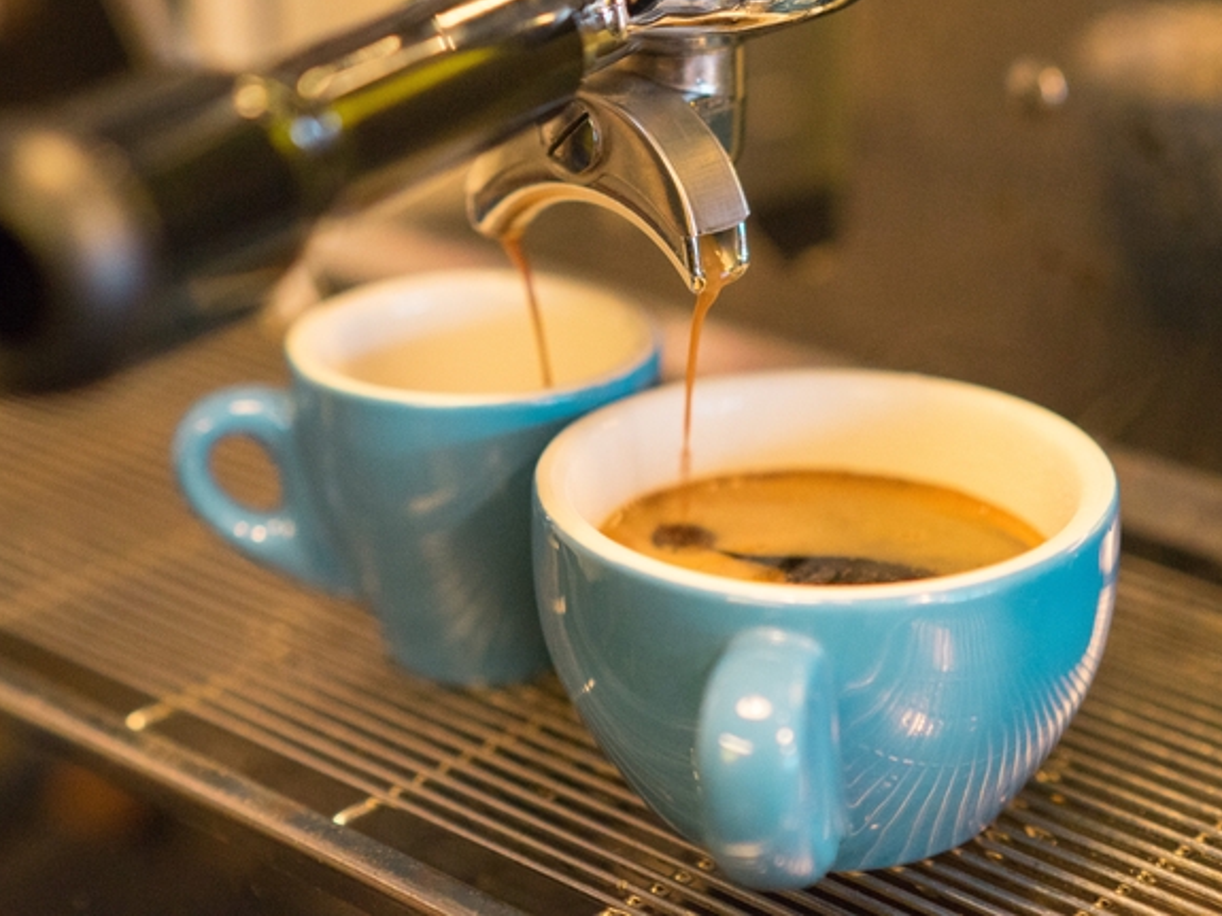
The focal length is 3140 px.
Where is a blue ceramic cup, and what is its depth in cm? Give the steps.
Pixel: (827, 659)
Edge pixels: (551, 638), (1112, 604)
Apparent size = sqrt((1112 - 551)^2 + (638 - 604)^2) = 562 px
Real size ≈ 8.4 cm
Depth = focal length * real size / apparent size = 3140 * 8.4 / 562 = 46.9 cm
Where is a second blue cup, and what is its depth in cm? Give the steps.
Pixel: (419, 453)
Edge pixels: (296, 577), (589, 287)
Apparent size = sqrt((589 - 296)^2 + (577 - 287)^2) = 412 px
Real size ≈ 7.2 cm
Depth = focal length * real size / apparent size = 3140 * 7.2 / 412 = 54.9 cm
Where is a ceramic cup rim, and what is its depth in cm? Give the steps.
Pixel: (832, 598)
Edge pixels: (534, 492), (1116, 496)
Apparent size = sqrt((1116 - 534)^2 + (496 - 492)^2) = 582 px
Real size ≈ 9.0 cm
Depth = focal length * real size / apparent size = 3140 * 9.0 / 582 = 48.6 cm
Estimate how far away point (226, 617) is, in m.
0.576
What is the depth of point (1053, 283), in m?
0.621
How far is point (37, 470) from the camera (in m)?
0.634
